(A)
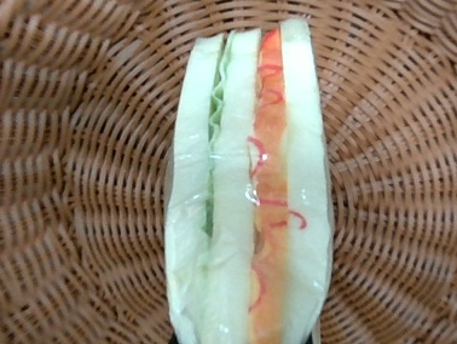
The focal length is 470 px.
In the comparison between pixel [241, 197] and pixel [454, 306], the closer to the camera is pixel [241, 197].
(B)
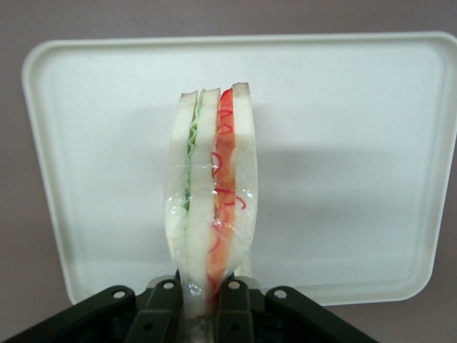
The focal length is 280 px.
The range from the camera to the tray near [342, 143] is 26 cm.
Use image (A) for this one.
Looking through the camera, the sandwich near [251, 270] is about 14 cm away.
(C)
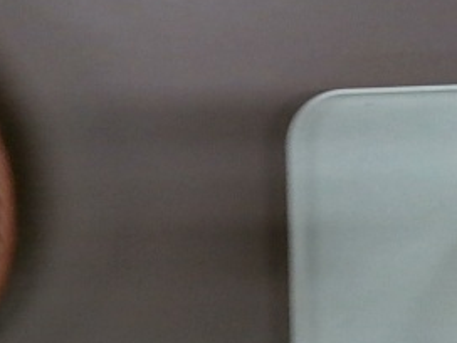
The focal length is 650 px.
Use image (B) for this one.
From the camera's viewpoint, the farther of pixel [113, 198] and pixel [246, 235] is pixel [113, 198].
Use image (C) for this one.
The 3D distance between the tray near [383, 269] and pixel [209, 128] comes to 15 cm.
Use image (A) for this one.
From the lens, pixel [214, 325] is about 13 cm away.
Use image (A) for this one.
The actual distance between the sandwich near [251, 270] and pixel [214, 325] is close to 2 cm.
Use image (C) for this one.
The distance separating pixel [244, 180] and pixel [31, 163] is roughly 14 cm.
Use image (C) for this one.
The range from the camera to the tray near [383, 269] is 44 cm.
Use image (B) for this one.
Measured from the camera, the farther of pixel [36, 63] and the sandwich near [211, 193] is pixel [36, 63].
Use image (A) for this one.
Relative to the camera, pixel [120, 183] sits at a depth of 25 cm.
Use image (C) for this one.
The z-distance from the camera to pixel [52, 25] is 40 cm.
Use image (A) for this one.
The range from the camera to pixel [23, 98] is 23 cm.
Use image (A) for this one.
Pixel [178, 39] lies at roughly 23 cm from the camera.
